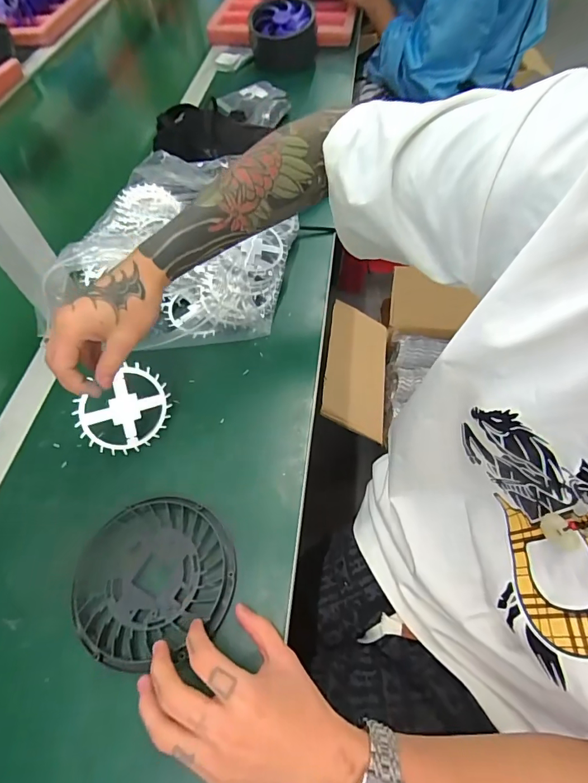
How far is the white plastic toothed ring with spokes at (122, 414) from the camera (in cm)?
40.7
